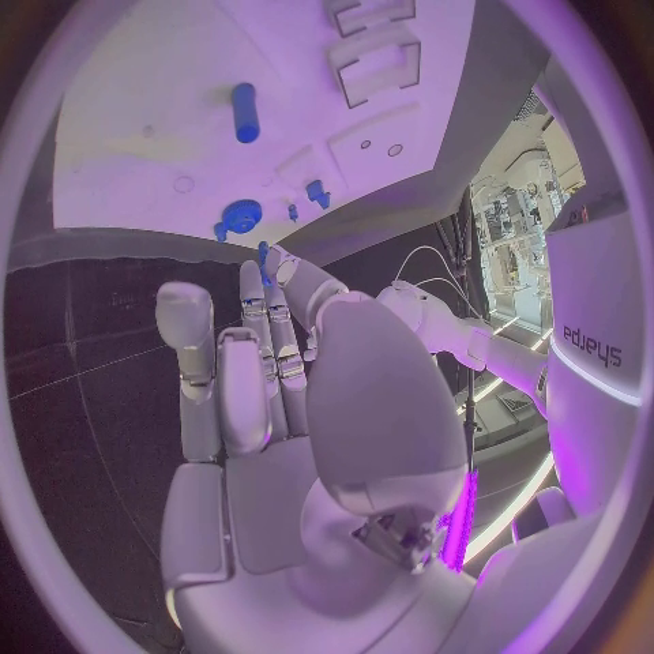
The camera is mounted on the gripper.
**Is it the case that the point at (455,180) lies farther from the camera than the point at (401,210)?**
no

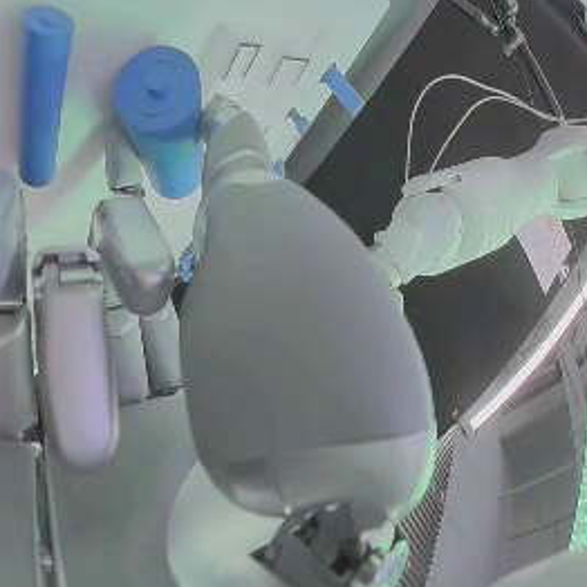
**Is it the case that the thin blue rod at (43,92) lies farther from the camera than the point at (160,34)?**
no

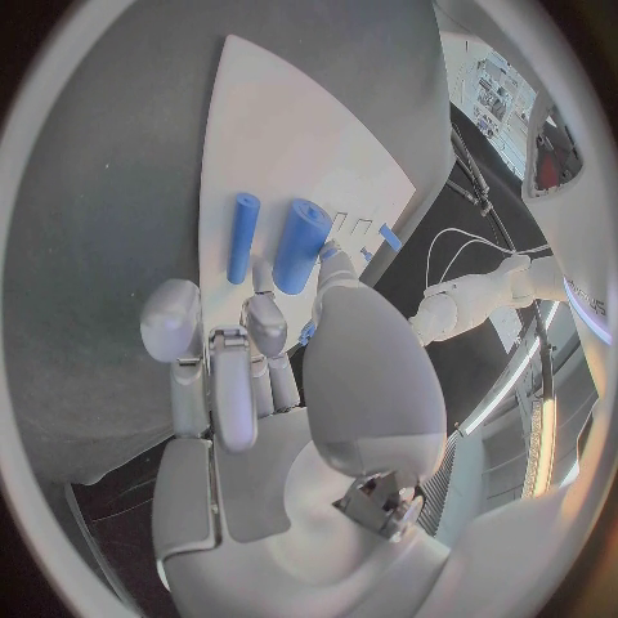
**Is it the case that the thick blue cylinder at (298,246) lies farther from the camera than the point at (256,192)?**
yes

